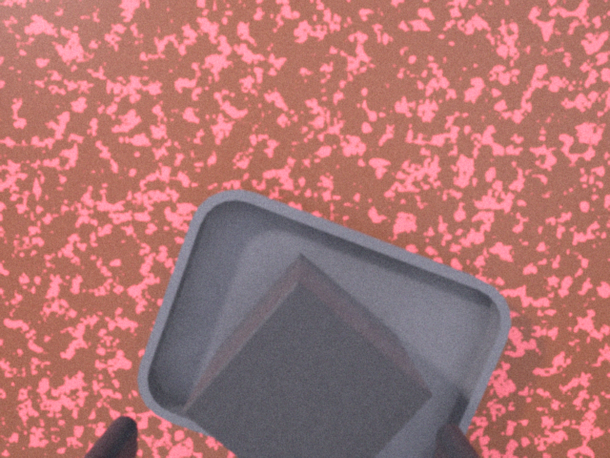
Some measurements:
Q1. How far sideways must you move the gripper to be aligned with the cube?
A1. 6 mm to the right

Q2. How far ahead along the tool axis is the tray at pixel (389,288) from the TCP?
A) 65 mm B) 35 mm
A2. A

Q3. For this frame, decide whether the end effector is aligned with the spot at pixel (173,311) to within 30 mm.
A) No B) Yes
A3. A

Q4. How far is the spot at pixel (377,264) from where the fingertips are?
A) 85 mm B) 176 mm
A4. A

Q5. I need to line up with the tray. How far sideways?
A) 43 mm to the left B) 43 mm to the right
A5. B

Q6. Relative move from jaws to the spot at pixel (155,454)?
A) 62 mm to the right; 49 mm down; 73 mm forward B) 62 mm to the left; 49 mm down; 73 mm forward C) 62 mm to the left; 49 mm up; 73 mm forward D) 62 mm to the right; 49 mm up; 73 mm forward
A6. B

